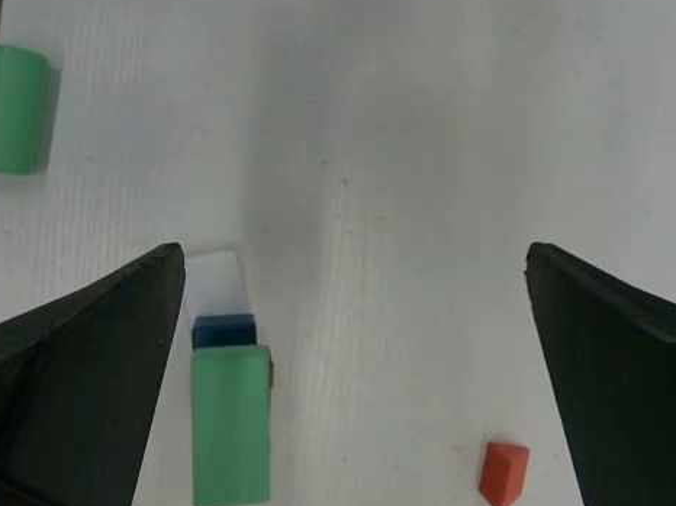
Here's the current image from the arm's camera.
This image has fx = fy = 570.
Would a person facing the camera need to reach to their right to get the blue block at (x=225, y=328)?
yes
If this photo were mirrored left to right, would the blue block at (x=225, y=328) end up on the left half?
no
